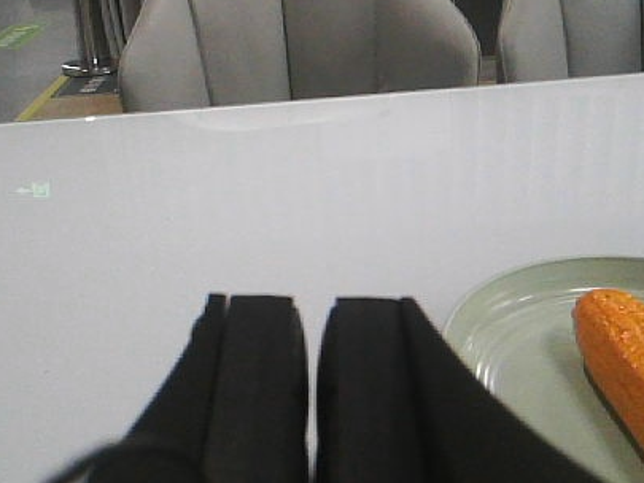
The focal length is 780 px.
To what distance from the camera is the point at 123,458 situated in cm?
7.7

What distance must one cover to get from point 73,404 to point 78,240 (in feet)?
0.65

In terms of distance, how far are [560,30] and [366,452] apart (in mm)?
1142

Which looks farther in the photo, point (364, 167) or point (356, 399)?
point (364, 167)

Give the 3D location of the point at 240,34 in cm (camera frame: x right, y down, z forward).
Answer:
(-11.7, -29.9, 110.2)

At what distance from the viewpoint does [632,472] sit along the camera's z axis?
341 mm

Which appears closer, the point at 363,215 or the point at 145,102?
the point at 363,215

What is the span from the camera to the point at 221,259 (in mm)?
553

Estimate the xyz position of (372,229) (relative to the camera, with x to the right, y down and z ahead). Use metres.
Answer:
(0.038, -0.009, 0.576)

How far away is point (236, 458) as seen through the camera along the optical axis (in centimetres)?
8.1

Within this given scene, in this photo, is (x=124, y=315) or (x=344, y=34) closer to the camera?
(x=124, y=315)

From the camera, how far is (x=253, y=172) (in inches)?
27.15

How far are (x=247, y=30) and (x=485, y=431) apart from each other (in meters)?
1.08

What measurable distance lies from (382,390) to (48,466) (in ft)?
1.09

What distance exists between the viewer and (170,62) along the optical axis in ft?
3.39

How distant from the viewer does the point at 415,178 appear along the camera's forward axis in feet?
2.15

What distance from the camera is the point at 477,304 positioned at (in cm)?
42.5

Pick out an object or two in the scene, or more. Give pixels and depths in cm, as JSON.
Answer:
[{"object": "plate", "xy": [519, 323], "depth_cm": 43.0}]
